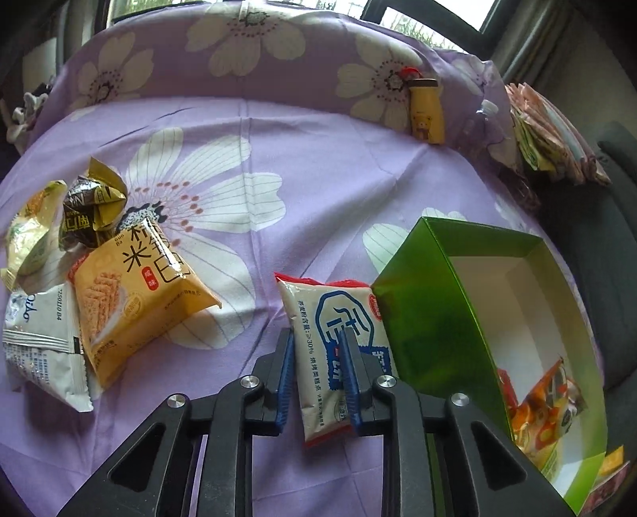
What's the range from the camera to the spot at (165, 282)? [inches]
about 4.1 in
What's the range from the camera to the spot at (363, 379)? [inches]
about 3.2 in
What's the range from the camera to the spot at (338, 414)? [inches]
about 3.8 in
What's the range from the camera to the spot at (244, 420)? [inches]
about 2.4 in
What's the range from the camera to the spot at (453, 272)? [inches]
about 3.9 in
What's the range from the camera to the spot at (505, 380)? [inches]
about 5.0 in
